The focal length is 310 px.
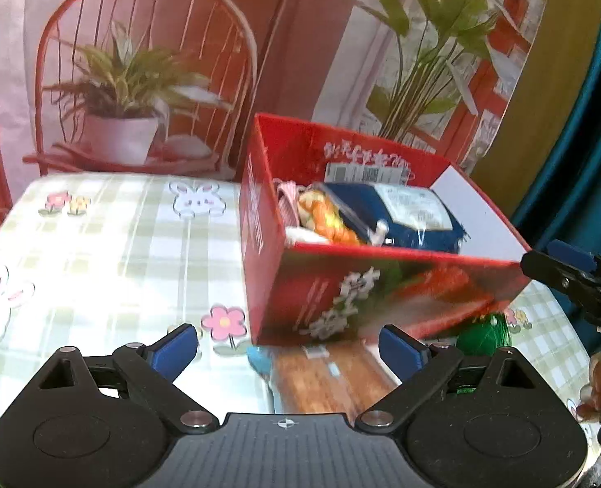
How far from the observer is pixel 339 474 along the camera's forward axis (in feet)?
0.141

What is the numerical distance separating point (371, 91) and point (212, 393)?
0.517 m

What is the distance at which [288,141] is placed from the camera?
36.1cm

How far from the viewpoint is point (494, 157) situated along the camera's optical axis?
2.096 ft

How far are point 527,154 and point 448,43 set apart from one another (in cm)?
41.7

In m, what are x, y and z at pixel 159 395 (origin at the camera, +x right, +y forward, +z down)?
(-0.035, 0.064, 0.038)

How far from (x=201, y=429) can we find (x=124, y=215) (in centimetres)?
34.8

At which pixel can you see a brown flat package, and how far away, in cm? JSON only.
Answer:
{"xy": [330, 378], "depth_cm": 20.4}

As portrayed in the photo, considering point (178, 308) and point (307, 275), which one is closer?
point (307, 275)

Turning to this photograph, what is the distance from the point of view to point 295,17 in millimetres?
365

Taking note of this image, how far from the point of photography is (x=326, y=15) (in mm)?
370

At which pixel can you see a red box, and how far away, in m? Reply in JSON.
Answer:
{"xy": [346, 298], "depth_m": 0.220}

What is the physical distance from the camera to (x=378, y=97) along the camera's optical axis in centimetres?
50.1

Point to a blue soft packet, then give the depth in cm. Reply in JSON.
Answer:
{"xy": [399, 220], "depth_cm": 29.7}

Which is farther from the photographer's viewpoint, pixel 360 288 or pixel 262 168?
pixel 262 168

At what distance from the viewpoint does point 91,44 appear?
0.316m

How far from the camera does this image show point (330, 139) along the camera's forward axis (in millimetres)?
370

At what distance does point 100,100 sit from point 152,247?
0.967 ft

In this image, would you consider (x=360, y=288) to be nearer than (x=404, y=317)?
Yes

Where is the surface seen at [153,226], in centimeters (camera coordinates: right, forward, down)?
(-17.3, 33.4, -2.1)
